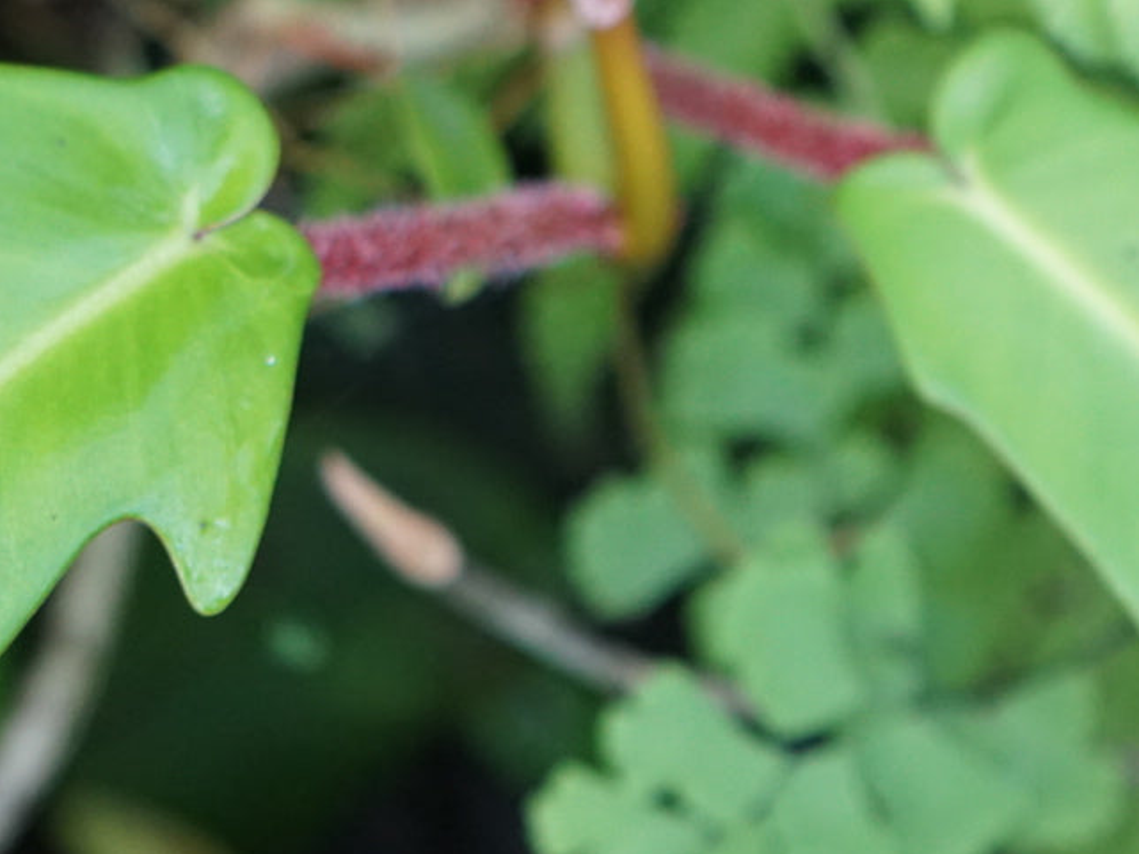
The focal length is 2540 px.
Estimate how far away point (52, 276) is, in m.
0.206
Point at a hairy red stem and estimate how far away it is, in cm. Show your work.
Location: (461, 238)
Edges: (322, 258), (619, 215)
Span in pixels = sqrt((619 - 322)^2 + (258 - 215)^2) = 300 px
Physical span: about 2.7 cm
Depth = focal length * physical span / span in pixels = 2540 * 2.7 / 300 = 22.9 cm
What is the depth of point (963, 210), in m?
0.230
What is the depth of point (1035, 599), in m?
0.299
